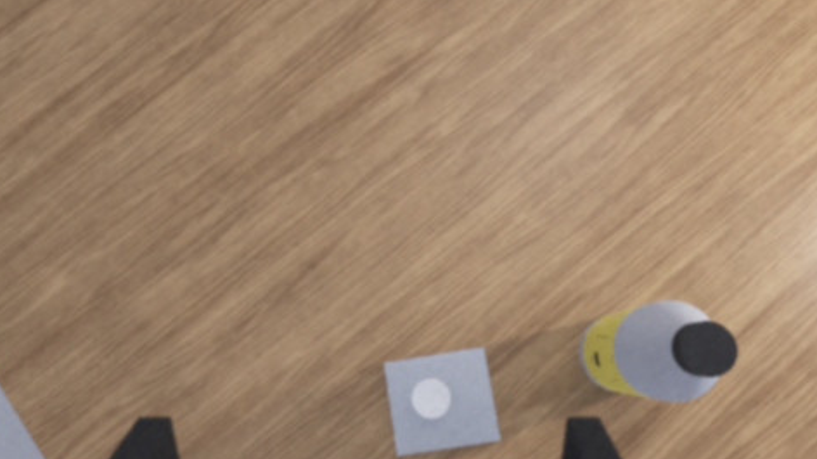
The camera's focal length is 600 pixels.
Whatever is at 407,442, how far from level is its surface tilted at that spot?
0°
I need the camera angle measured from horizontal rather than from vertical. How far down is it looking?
77°
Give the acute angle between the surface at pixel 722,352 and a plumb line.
90°
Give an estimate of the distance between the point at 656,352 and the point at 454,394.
18 centimeters
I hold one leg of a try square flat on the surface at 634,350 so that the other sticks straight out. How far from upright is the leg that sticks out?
63°
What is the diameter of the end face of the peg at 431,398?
3 centimeters
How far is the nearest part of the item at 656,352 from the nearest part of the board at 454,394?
8 centimeters
